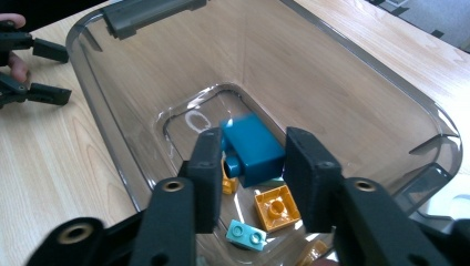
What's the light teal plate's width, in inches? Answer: roughly 0.8 inches
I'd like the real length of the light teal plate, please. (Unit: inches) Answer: roughly 1.4 inches
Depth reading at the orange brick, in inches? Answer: roughly 8.6 inches
